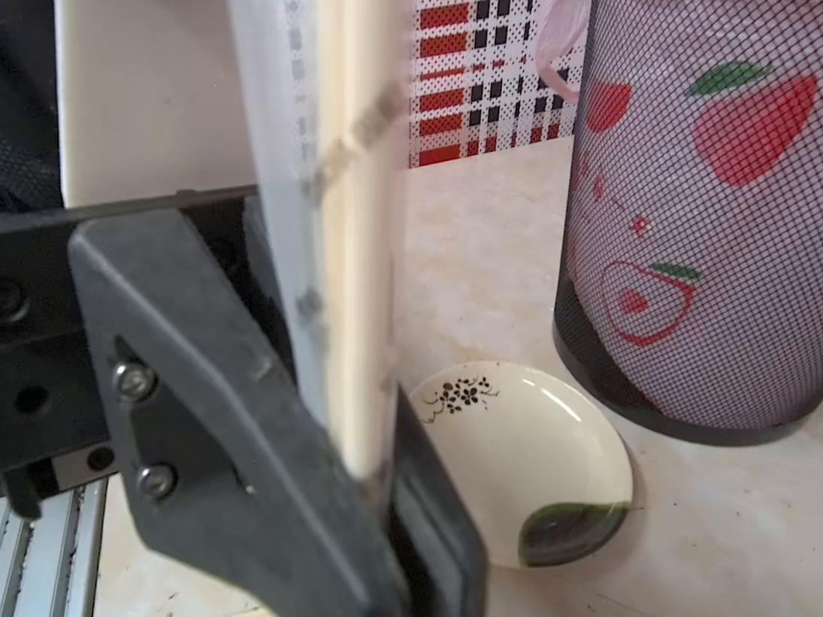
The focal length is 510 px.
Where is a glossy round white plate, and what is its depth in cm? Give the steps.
Location: (531, 447)
Opposite edges: (485, 361), (584, 555)
Size in the image = sqrt((584 - 485)^2 + (555 - 361)^2) = 218 px
True size: about 14.6 cm
Depth = focal length * true size / size in the image = 510 * 14.6 / 218 = 34.2 cm
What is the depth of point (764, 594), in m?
0.278
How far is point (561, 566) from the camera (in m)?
0.297
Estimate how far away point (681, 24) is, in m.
0.235
